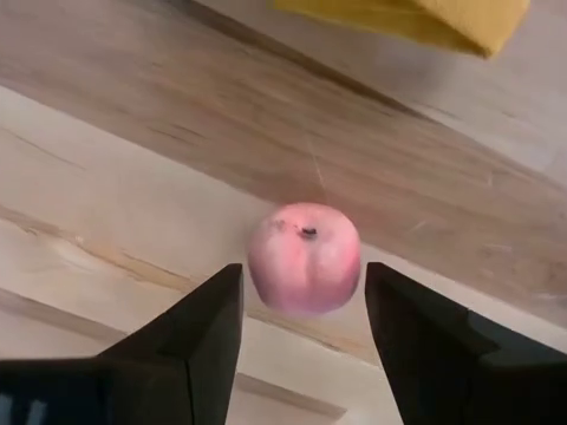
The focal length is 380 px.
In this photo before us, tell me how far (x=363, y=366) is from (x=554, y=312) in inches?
2.77

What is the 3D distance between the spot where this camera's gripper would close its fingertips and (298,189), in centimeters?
2.6

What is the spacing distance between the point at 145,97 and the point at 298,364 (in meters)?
0.12

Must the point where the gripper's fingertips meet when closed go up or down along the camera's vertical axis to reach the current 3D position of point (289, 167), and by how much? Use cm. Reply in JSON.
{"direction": "up", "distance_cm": 3.2}

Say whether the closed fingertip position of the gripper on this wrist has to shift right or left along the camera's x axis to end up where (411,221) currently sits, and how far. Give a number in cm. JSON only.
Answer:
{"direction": "right", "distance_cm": 3.1}

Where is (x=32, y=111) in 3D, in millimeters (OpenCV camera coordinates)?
(-71, -28, 105)

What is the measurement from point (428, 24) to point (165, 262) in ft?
0.34

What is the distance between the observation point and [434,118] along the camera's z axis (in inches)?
3.88

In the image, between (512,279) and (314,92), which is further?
(512,279)

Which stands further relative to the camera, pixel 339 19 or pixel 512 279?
pixel 512 279

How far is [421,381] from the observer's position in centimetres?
7.5

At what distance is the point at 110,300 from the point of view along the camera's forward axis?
0.475 ft

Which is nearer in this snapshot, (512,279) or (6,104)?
(6,104)

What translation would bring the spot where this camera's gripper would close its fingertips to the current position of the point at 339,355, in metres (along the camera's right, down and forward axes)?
(0.015, 0.038, 0.043)

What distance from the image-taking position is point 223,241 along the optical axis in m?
0.12

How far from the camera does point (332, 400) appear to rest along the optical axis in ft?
0.56

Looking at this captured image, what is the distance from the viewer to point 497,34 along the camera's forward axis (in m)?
0.07

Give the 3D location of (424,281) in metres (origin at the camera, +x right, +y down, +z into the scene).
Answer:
(0.047, 0.023, 0.128)

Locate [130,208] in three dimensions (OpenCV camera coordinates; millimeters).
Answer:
(-49, -1, 121)

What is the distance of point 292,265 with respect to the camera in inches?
3.67

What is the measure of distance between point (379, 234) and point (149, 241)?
0.247ft

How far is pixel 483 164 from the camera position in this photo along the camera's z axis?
0.343ft

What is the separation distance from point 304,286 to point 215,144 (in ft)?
0.15

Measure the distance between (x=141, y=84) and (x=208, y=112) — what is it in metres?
0.02

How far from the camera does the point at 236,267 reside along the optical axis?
0.10m
